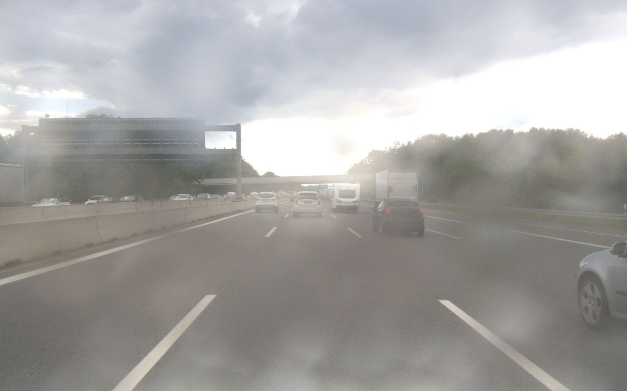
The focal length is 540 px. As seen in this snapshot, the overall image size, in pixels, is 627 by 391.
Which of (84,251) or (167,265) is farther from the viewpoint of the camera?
(84,251)

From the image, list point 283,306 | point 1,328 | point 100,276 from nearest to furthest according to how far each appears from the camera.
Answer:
point 1,328 < point 283,306 < point 100,276

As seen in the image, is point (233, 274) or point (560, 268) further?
point (560, 268)

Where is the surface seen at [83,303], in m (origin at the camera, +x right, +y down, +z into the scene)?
(-3.21, 1.44, 7.60)

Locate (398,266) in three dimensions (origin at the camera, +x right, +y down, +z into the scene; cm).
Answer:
(185, 149, 1184)

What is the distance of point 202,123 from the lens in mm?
71257

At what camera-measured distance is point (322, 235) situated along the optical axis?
20706 mm

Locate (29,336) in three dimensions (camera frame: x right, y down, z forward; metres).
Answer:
(-3.04, 1.44, 5.81)

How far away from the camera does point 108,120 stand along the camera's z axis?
6979cm

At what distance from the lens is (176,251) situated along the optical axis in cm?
1448

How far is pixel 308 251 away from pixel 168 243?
15.4 feet

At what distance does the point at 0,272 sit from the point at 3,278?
42.0 inches

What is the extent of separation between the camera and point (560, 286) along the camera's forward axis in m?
9.23

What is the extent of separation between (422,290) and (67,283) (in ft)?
19.7

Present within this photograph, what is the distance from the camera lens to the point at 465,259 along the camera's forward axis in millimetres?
13431

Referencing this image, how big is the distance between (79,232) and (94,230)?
1.03 meters

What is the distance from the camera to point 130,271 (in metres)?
10.6

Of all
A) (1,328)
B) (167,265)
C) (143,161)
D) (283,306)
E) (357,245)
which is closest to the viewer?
(1,328)

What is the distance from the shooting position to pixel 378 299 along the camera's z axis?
7.97m

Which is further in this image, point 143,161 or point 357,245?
point 143,161

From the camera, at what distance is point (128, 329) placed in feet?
20.3

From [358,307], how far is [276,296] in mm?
1518

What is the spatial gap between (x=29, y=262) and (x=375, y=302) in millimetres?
8168
